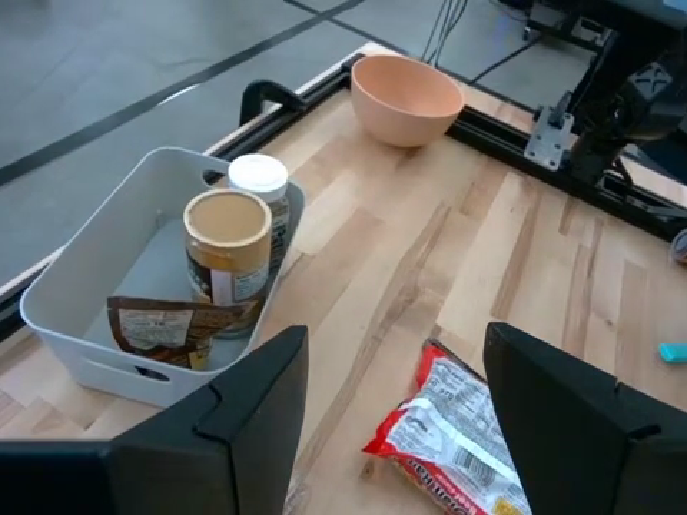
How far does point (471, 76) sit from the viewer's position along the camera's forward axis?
8.980 ft

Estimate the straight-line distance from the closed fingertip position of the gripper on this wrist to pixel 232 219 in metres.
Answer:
0.23

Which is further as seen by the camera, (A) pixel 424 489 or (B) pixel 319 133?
(B) pixel 319 133

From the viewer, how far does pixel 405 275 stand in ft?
1.55

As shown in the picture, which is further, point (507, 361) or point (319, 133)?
point (319, 133)

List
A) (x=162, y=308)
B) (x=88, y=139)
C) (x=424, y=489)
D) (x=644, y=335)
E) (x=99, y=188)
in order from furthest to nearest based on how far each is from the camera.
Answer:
(x=88, y=139), (x=99, y=188), (x=644, y=335), (x=424, y=489), (x=162, y=308)

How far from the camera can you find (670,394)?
17.17 inches

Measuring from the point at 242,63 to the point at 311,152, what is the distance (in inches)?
81.89

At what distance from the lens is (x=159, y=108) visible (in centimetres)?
202.9

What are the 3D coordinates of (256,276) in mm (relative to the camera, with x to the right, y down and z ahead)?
(-62, 14, 333)

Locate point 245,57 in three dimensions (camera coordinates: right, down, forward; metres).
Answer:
(-0.514, -1.049, 2.453)

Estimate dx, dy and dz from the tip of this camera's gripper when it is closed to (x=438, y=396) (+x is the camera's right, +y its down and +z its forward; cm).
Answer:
(5.8, 8.4, 23.3)

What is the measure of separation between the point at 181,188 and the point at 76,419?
20.7 cm

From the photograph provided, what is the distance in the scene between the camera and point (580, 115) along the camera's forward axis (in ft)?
1.99

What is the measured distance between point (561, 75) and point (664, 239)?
292.5 centimetres

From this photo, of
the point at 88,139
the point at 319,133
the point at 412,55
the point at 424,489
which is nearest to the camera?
the point at 424,489

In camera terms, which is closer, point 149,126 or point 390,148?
point 390,148

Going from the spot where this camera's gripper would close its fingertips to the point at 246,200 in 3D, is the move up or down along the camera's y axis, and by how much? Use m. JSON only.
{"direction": "up", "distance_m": 0.060}

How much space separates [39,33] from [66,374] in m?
2.55

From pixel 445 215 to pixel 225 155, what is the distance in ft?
0.86

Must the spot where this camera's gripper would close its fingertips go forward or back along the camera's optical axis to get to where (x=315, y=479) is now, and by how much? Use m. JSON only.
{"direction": "forward", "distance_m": 0.214}

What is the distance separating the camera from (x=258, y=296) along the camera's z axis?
35.3 centimetres

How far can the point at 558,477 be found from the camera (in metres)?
0.07

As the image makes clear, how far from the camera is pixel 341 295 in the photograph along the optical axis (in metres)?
0.44

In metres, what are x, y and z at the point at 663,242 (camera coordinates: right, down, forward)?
(0.429, -0.020, 0.605)

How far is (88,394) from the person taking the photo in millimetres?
331

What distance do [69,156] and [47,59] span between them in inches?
28.70
